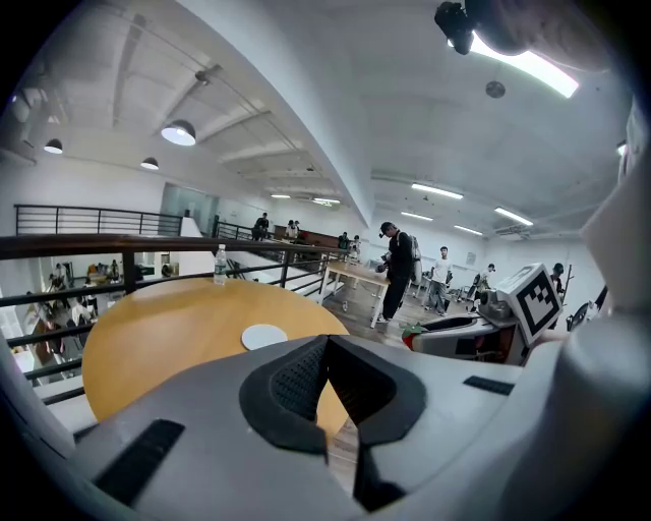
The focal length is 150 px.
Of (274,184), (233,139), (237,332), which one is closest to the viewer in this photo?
(237,332)

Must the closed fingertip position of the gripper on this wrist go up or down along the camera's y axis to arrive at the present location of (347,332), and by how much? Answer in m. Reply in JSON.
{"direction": "down", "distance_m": 0.288}

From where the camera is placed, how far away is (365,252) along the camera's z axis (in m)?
5.59

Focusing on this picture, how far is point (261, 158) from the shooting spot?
4431mm

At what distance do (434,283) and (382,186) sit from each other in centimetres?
348.2

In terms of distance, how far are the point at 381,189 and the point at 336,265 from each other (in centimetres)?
392.5

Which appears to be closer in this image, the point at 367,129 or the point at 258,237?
the point at 367,129

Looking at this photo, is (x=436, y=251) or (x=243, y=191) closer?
(x=436, y=251)

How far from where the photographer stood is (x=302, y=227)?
593.6 cm

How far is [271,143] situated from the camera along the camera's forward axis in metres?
3.73

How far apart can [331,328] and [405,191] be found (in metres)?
5.41

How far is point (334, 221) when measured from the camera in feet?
18.82

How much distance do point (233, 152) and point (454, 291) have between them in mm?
9738

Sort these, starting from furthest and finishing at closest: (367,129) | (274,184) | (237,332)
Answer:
(274,184)
(367,129)
(237,332)

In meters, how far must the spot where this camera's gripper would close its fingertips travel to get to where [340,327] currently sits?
0.65

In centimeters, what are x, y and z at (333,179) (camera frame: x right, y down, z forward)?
(11.2, -135.9, 243.9)

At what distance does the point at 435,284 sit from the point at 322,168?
4115mm

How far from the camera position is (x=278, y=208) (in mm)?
6079

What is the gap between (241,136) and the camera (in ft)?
11.16

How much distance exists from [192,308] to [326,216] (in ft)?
18.43

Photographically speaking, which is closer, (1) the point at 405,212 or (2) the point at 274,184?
(1) the point at 405,212

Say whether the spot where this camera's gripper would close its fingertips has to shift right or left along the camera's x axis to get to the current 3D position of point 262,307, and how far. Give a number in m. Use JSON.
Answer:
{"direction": "left", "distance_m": 0.315}

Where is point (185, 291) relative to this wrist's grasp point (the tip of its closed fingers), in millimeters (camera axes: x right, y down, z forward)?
(-699, 106, 478)

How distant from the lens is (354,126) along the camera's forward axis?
209.4cm

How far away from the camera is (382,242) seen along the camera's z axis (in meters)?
5.50

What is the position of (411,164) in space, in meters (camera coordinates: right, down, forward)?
(2.166, -2.426, 3.256)

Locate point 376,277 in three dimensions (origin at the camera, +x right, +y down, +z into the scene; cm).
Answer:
(81.7, 29.5, 241.2)
